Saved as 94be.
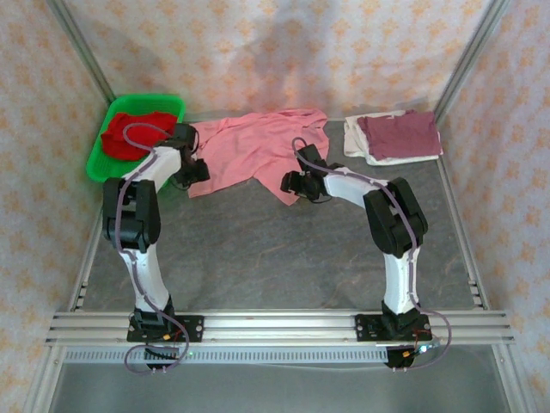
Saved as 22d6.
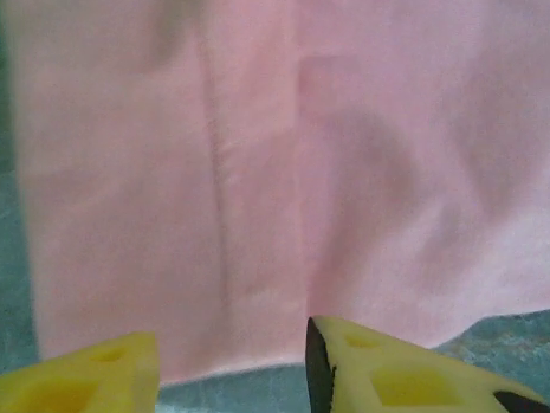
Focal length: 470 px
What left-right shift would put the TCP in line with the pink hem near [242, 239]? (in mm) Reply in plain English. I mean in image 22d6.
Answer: Laterally, the pink hem near [242, 239] lies away from the gripper tips by 3 millimetres to the right.
